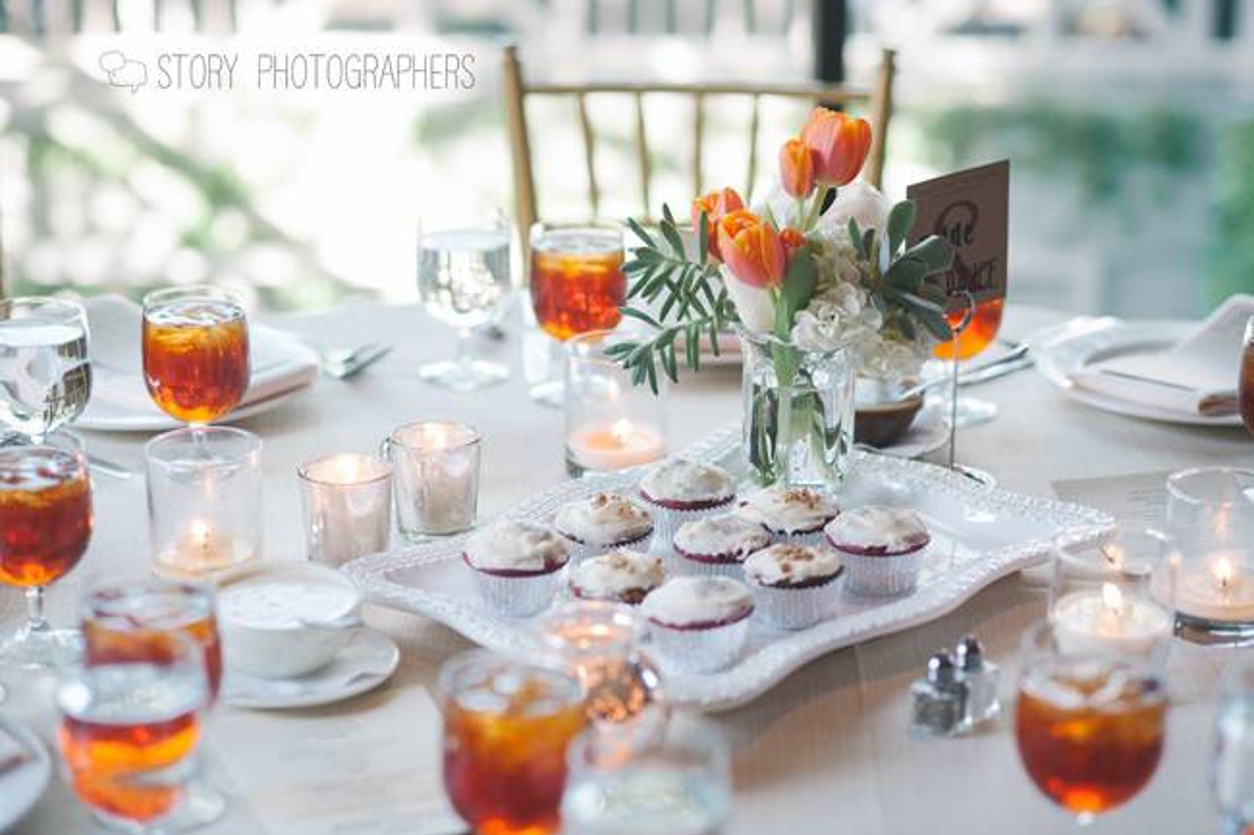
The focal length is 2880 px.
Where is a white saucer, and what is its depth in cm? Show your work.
Pixel: (321, 683)
Endpoints: (222, 700), (400, 654)
Span in the image = √((400 - 222)² + (700 - 654)²) = 184 px
Physical span ≈ 11.3 cm
Depth = focal length · physical span / span in the image = 2880 · 11.3 / 184 = 176.9 cm
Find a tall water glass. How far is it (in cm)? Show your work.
Pixel: (463, 292)
Endpoints: (462, 390), (465, 220)
Span in the image = √((465 - 462)² + (390 - 220)²) = 170 px
Physical span ≈ 13.7 cm
Depth = focal length · physical span / span in the image = 2880 · 13.7 / 170 = 232.1 cm
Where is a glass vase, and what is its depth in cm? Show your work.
Pixel: (797, 411)
Endpoints: (784, 342), (811, 486)
Span in the image = √((811 - 784)² + (486 - 342)²) = 147 px
Physical span ≈ 10.4 cm
Depth = focal length · physical span / span in the image = 2880 · 10.4 / 147 = 203.8 cm
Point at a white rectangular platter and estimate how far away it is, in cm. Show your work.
Pixel: (772, 654)
Endpoints: (373, 602), (1108, 533)
Span in the image = √((1108 - 373)² + (602 - 533)²) = 738 px
Physical span ≈ 49.2 cm
Depth = focal length · physical span / span in the image = 2880 · 49.2 / 738 = 192.0 cm
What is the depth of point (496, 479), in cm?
212.6
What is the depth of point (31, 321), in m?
2.07
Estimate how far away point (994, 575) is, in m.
1.91
